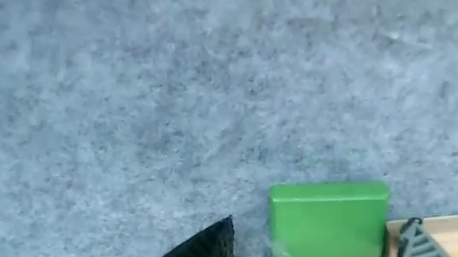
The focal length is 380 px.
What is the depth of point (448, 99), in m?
0.109
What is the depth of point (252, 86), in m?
0.110
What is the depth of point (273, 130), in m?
0.115
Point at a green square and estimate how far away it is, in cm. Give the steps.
Position in the image: (328, 224)
Edges: (272, 235), (384, 232)
Size in pixels = √((384 - 272)² + (235 - 232)²) = 112 px
True size ≈ 3.4 cm
Depth = focal length × true size / size in pixels = 380 × 3.4 / 112 = 11.5 cm
